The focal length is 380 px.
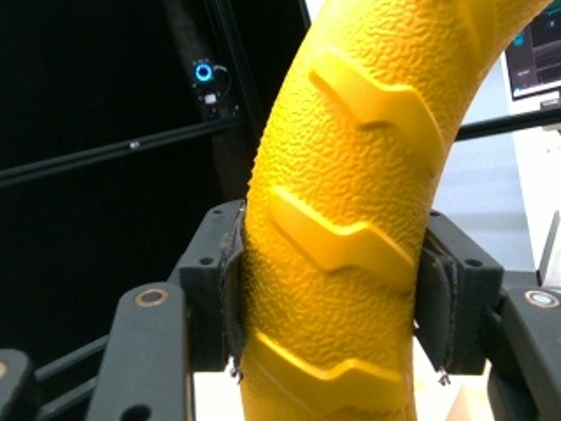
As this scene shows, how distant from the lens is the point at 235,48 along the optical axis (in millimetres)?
1482

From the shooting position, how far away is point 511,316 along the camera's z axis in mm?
66

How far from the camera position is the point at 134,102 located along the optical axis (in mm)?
1306

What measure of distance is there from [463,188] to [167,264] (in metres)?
1.24

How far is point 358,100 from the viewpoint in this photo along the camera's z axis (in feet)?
0.23

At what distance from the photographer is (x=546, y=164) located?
1.64 metres

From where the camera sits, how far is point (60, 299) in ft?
3.83

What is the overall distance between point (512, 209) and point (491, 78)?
527mm

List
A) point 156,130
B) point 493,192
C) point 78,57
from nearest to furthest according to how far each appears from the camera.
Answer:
1. point 78,57
2. point 156,130
3. point 493,192

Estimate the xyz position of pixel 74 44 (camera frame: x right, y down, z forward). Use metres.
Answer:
(-0.632, -0.510, 1.179)

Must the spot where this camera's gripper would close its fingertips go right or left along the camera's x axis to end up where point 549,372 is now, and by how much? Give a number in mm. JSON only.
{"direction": "right", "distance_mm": 26}

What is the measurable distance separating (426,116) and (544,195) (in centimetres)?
194.0

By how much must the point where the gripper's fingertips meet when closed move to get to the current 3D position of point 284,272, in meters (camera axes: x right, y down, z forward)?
(-0.011, 0.006, -0.036)

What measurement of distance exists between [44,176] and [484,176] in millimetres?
1561

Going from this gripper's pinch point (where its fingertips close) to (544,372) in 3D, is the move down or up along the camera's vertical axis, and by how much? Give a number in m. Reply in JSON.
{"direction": "down", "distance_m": 0.017}

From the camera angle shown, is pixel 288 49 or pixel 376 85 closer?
pixel 376 85

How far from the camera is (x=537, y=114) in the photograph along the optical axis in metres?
0.89

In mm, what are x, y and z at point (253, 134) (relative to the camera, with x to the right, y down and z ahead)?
(-108, -307, 1541)

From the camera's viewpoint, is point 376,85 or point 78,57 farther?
point 78,57

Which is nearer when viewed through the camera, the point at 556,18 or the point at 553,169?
the point at 556,18

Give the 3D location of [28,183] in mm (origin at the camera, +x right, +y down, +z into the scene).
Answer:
(-716, -78, 1097)

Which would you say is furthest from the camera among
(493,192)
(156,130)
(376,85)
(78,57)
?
(493,192)

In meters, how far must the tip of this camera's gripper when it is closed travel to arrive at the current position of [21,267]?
1.25

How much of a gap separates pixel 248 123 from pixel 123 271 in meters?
0.72

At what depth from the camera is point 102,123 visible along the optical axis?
1232 mm

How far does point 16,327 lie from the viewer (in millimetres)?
1098
